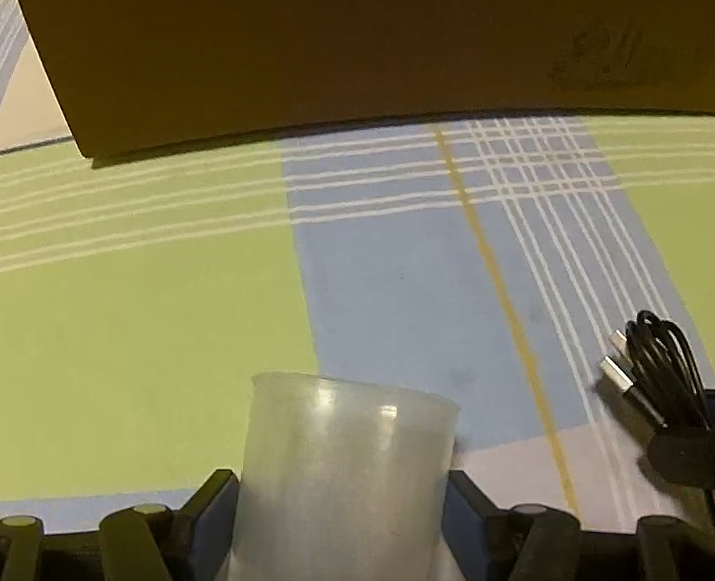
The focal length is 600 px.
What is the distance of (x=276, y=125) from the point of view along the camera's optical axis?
24.9 centimetres

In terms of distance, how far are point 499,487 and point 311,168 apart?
0.146 metres

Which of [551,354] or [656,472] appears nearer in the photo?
[656,472]

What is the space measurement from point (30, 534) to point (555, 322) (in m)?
0.180

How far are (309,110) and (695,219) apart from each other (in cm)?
17.7

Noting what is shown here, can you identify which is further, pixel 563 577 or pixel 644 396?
pixel 644 396

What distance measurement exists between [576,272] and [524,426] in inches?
2.71

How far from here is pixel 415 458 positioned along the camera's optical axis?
132 millimetres

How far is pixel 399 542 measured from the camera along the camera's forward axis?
0.415ft

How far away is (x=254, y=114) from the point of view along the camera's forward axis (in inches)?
9.50

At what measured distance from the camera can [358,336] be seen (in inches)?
7.98

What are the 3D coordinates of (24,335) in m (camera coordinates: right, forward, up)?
(-0.124, 0.199, -0.015)

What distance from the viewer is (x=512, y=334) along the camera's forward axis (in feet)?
0.670

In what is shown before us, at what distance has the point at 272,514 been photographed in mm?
129

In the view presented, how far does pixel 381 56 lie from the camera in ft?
0.742

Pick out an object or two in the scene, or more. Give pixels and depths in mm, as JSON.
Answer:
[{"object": "plastic cup", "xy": [343, 510], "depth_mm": 126}]

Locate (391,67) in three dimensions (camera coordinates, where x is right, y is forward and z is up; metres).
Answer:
(0.014, 0.233, 0.091)

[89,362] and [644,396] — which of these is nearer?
[644,396]
